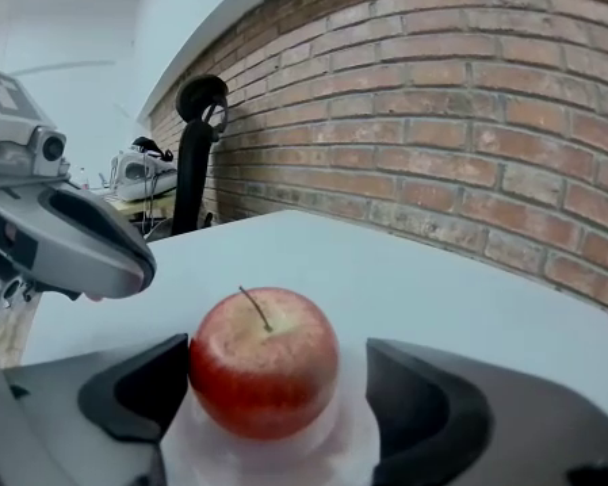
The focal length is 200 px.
In camera coordinates, pixel (416,79) has a depth of 0.313 meters.
In camera coordinates, pixel (210,290) has a depth of 0.244 meters.
The Euclidean distance from pixel (210,290) to pixel (117,144) measures 2.341 meters.
The camera sees pixel (161,214) at a depth of 0.924 meters.
The distance between the lens and pixel (117,144) is 1.426 meters.
Along the camera's viewing axis, pixel (389,62) is 0.330 meters out.
